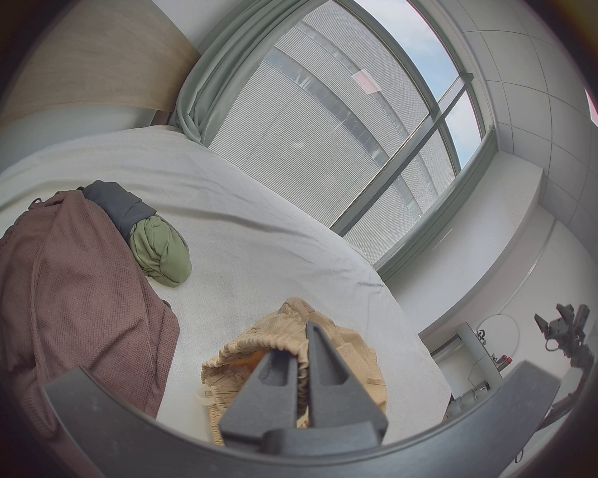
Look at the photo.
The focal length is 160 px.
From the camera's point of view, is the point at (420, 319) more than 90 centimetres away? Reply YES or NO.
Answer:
YES.
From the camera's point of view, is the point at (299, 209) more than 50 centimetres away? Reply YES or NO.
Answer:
YES.
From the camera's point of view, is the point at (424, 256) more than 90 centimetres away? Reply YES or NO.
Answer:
YES.
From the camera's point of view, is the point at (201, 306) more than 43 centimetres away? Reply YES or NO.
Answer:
NO.
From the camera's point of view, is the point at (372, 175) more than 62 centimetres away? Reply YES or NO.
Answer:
YES.
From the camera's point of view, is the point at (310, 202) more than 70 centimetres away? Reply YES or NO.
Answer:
YES.
